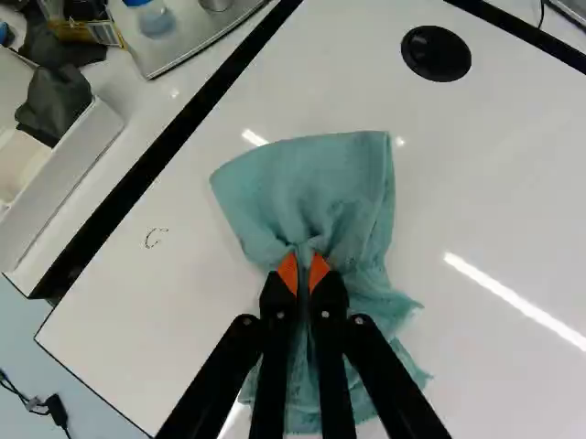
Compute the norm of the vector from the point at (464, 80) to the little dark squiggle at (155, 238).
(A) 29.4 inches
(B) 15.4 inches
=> (B)
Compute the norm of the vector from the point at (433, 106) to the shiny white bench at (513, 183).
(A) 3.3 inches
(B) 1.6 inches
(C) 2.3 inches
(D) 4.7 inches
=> (D)
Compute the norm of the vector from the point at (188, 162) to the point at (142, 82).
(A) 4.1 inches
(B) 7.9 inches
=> (B)
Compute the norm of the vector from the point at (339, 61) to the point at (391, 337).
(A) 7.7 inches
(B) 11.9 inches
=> (B)
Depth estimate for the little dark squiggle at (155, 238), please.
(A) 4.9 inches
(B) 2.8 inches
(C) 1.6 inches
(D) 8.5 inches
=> (D)
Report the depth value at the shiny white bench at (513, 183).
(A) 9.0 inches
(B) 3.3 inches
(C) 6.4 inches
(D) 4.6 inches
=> (A)
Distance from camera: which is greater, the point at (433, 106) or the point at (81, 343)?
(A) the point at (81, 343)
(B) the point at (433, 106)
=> (B)
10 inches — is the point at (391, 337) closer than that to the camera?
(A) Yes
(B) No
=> (A)
